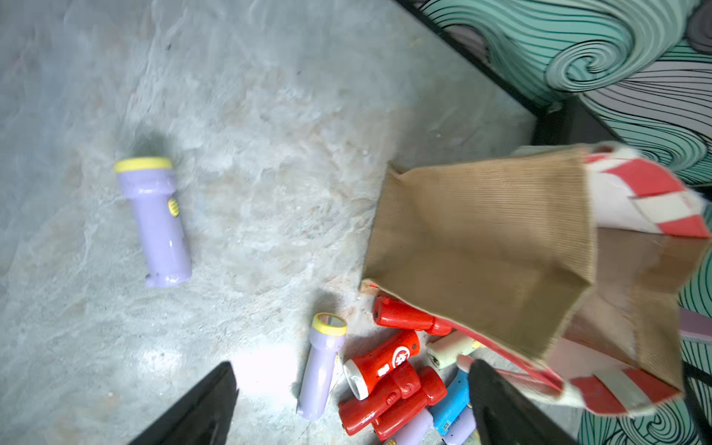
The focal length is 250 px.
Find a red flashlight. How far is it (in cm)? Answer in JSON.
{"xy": [394, 314], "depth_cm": 35.3}
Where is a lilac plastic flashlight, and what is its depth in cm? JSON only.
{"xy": [147, 181], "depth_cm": 23.7}
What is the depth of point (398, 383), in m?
0.355
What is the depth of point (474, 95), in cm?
43.0
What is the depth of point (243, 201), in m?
0.306
